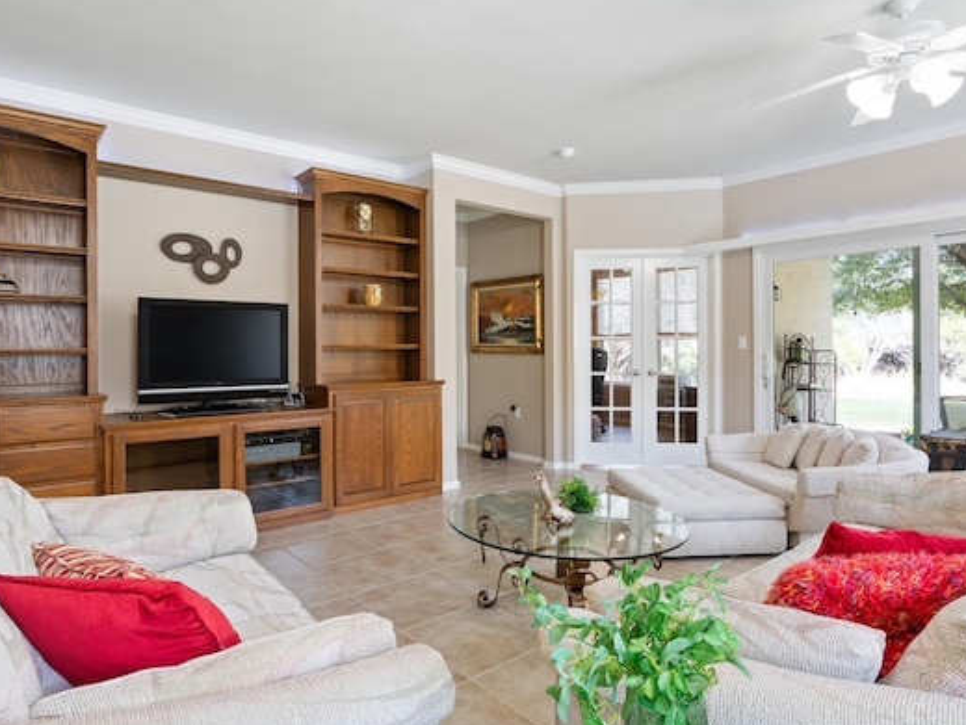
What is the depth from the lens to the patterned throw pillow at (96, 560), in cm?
144.7
